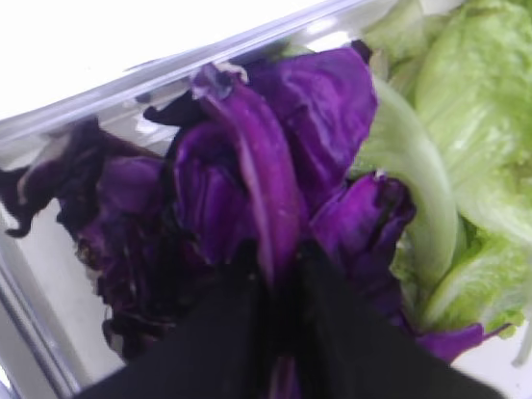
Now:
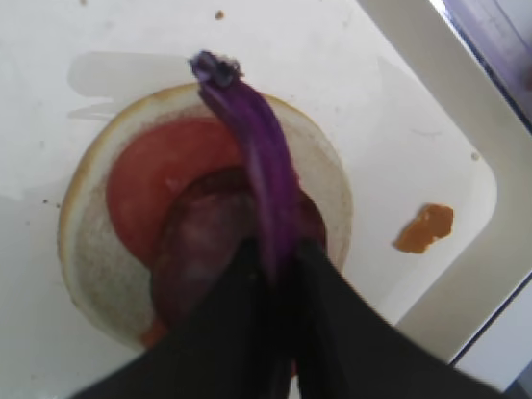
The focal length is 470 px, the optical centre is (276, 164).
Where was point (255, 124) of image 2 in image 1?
moved
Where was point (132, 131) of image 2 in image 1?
out of view
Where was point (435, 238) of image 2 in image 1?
out of view
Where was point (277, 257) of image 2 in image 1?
moved
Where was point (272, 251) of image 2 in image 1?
moved
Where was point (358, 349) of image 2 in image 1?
on the gripper
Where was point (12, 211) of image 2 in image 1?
out of view
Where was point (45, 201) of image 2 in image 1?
out of view
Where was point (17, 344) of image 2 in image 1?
out of view
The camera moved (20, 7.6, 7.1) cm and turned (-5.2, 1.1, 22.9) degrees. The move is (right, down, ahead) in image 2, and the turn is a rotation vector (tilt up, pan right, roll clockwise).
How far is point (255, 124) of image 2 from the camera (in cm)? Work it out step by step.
Match in image 1: it moved, so can't triangulate
Depth by eye ≈ 11.0 cm
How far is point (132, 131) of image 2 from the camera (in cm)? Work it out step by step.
Match in image 1: out of view, so can't triangulate
Depth by eye ≈ 13.5 cm
